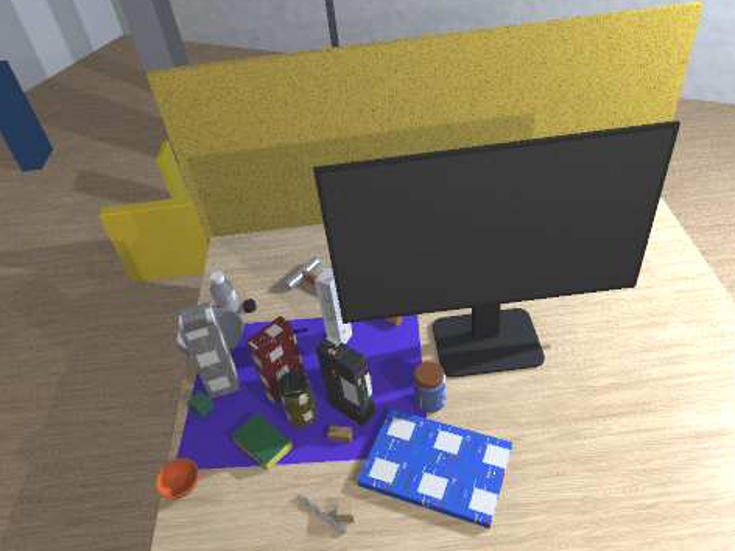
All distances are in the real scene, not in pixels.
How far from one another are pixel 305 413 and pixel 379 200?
1.465 ft

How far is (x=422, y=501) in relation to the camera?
3.543ft

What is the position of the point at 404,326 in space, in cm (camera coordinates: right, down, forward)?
(8.2, 11.7, 141.7)

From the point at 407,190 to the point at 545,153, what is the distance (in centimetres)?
23.8

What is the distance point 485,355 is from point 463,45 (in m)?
0.70

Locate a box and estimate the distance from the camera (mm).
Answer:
(207,349), 1226 mm

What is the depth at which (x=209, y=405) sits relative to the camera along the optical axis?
1286 millimetres

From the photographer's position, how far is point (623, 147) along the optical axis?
1039 millimetres

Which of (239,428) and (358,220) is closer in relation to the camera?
(358,220)

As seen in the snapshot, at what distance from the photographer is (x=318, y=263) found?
1.58 meters

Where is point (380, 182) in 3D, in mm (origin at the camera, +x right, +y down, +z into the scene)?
(21, -156, 1051)

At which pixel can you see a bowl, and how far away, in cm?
[178, 478], 118.0 cm

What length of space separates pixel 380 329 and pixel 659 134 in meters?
0.69

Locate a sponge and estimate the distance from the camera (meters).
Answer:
(262,441), 1.196 meters

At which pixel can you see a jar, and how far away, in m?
(429,386), 1.175 m

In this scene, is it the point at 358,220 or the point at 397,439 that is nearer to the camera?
the point at 358,220

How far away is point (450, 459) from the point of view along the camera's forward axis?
1134 mm

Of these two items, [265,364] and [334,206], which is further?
[265,364]

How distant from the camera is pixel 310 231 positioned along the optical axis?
1.71m

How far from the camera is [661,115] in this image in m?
1.57

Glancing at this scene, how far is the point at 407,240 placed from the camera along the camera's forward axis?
1139 millimetres
